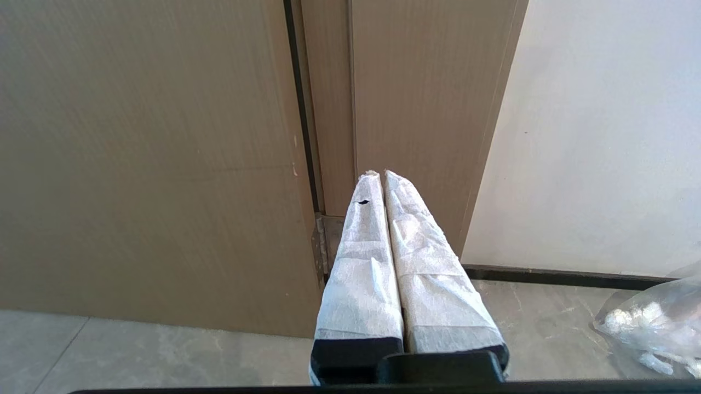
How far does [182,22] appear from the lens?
0.363 meters

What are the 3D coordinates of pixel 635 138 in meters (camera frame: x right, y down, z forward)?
(0.504, -0.115, 0.628)

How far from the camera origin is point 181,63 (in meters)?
0.394

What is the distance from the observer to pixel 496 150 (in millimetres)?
673

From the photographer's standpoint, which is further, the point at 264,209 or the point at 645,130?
the point at 645,130

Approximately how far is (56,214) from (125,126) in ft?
0.916

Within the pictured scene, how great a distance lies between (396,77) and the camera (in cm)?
43.4

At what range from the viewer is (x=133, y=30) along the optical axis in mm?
376

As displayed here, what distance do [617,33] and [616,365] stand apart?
66.6 centimetres

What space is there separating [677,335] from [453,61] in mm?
863

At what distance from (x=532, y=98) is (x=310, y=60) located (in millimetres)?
389

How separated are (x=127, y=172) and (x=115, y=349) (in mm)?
512

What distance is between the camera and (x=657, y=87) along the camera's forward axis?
1.856 feet

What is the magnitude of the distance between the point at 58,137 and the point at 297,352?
591mm

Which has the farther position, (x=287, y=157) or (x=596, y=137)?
(x=596, y=137)

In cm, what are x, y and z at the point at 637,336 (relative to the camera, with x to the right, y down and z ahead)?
(64.8, 30.2, 80.4)

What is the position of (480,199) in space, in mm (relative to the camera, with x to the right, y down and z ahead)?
(275, -7, 761)

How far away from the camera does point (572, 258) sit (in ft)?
2.824

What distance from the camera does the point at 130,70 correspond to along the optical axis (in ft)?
1.337

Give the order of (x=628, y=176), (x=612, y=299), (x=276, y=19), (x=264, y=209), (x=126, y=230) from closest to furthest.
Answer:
1. (x=276, y=19)
2. (x=264, y=209)
3. (x=126, y=230)
4. (x=628, y=176)
5. (x=612, y=299)

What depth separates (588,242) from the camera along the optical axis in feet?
2.679

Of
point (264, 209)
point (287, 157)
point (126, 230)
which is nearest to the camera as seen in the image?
point (287, 157)
